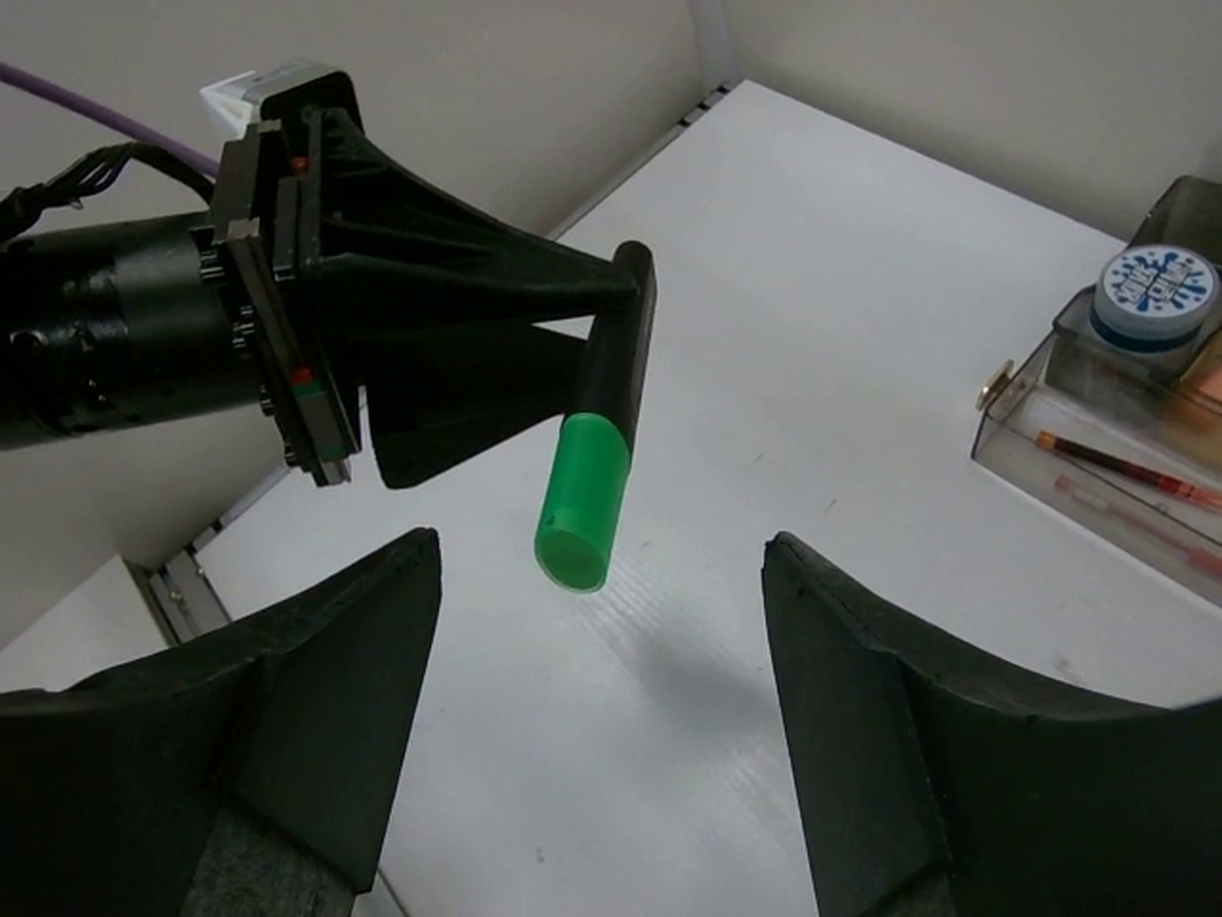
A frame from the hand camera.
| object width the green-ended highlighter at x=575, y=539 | 17 mm |
